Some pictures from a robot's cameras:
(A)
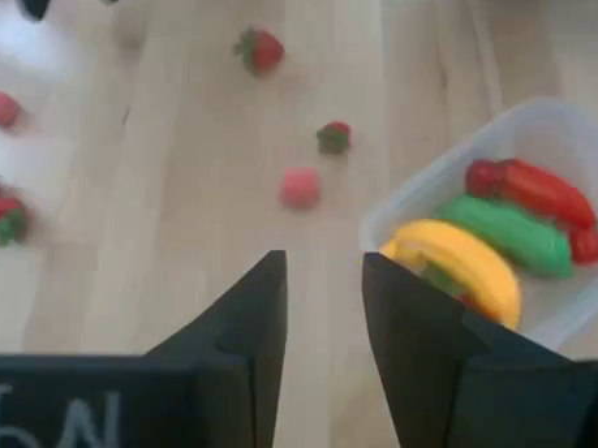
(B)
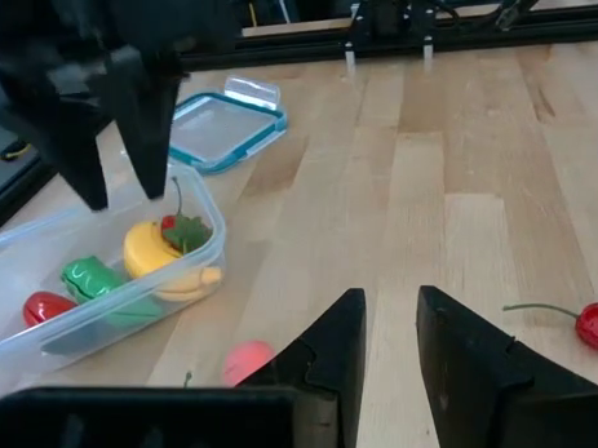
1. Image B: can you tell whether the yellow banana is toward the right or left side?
left
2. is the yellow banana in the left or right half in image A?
right
